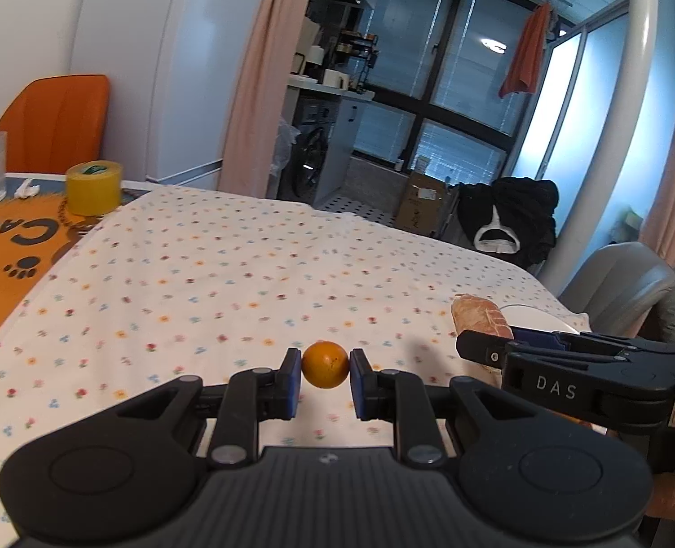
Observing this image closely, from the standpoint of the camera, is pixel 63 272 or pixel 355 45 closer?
pixel 63 272

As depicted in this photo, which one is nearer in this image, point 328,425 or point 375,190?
point 328,425

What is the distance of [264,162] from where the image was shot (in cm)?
121.8

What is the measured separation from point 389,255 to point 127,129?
0.82m

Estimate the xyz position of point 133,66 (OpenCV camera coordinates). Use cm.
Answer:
(-55.6, -57.7, 65.8)

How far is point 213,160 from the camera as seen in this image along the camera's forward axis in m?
1.05

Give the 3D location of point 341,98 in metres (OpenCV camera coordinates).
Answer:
(0.029, -1.107, 1.911)

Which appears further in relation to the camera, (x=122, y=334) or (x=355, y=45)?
(x=355, y=45)

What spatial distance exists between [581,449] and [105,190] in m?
0.46

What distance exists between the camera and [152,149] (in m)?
0.76

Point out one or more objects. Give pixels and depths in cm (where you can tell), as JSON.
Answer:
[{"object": "yellow tape roll", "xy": [94, 187], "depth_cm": 31.5}, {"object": "bench", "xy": [223, 274], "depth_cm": 30.6}, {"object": "orange chair", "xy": [57, 117]}, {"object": "orange mat", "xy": [3, 247]}]

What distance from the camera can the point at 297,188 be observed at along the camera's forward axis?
183.5 centimetres

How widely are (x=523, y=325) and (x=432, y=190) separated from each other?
2242 millimetres

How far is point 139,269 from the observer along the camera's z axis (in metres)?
0.27

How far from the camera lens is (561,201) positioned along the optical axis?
49.97 inches

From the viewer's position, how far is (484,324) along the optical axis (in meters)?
0.21

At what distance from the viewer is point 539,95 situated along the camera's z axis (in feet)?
6.29

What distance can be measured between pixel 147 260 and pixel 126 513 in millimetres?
297
